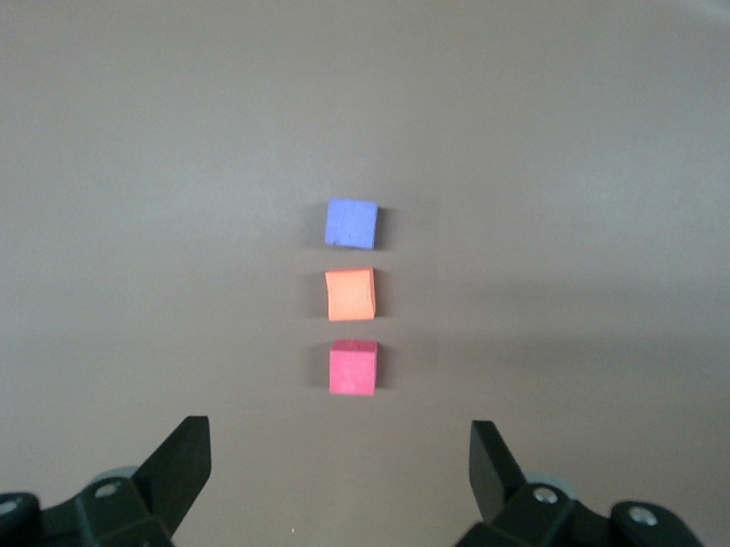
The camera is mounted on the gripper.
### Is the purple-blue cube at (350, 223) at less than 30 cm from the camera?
no

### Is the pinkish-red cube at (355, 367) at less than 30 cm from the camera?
no

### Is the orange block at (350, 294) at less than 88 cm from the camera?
yes

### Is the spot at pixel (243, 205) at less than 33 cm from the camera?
no

